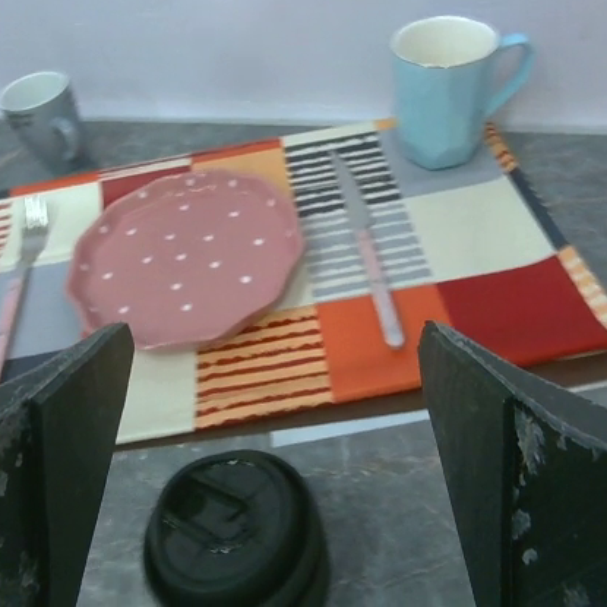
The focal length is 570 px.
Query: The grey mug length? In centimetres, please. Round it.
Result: 10
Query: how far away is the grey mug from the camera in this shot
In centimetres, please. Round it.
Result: 58
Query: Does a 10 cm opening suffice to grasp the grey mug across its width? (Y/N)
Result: Y
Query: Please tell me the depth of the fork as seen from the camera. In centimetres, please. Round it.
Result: 56
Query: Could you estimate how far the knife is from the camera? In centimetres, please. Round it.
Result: 49
